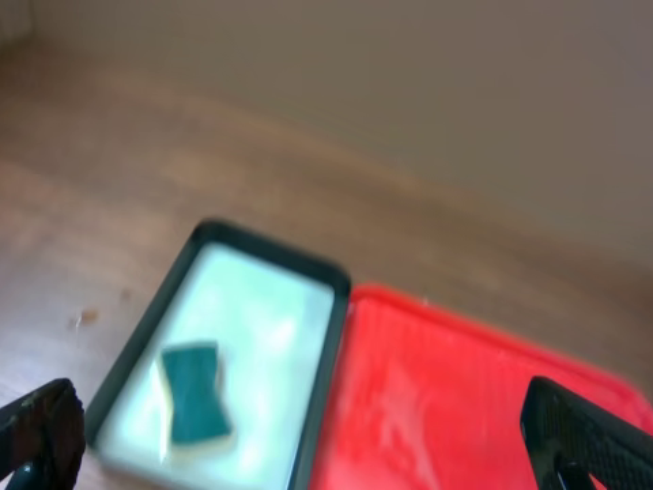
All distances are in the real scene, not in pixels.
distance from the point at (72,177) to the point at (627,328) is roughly 786 mm
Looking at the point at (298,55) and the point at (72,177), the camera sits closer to the point at (72,177).
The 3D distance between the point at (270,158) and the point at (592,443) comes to 619 mm.
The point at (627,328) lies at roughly 658 mm from the camera.
